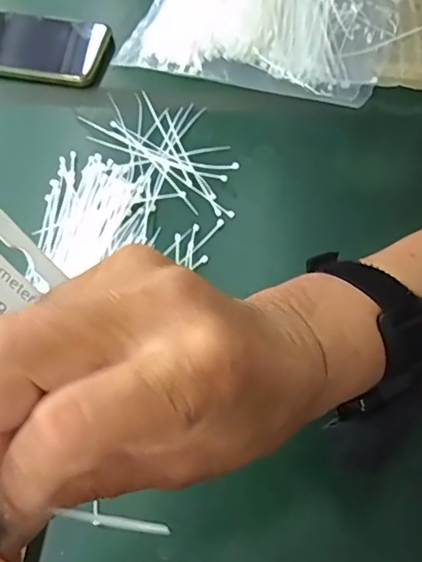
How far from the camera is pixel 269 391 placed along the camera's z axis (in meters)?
0.17

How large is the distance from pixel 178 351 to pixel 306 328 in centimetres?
8.8

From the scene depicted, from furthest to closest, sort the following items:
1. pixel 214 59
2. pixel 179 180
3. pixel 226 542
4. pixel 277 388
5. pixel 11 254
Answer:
pixel 214 59
pixel 179 180
pixel 226 542
pixel 11 254
pixel 277 388

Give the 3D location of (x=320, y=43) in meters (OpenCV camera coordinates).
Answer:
(0.099, -0.210, 0.493)

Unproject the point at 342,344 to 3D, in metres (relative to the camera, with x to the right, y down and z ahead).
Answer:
(0.056, 0.027, 0.221)

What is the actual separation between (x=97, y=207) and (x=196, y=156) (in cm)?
9.1

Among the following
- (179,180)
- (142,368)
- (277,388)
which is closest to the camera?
(142,368)

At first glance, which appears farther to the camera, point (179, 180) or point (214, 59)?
point (214, 59)

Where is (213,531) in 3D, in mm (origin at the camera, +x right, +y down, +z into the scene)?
(2, 150, 305)

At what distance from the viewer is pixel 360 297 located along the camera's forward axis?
0.787 feet

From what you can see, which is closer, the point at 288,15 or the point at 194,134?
the point at 194,134

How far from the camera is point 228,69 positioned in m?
0.49

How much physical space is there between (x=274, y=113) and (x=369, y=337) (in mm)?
287

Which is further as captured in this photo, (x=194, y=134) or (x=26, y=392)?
(x=194, y=134)

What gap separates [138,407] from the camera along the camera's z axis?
13.9cm

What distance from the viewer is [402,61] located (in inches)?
19.56

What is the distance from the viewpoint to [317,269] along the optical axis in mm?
264

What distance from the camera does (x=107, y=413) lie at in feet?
0.44

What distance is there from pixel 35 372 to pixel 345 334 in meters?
0.13

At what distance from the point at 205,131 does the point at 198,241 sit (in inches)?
4.45

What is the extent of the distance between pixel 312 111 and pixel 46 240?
241mm

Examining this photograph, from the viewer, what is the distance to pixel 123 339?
155mm

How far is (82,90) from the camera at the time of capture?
1.605 ft
